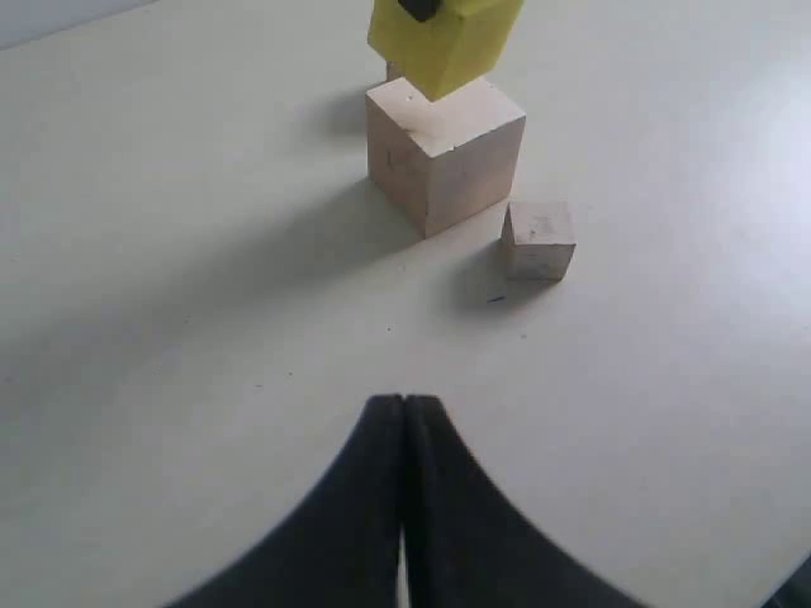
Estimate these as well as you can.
1. Length of the straight line joining the large cube at pixel column 445, row 152 and the small cube at pixel column 540, row 240? In mm, please.
They're about 84 millimetres apart.
2. How wide is the small cube at pixel column 540, row 240, for grasping purposes? In mm, please.
50 millimetres
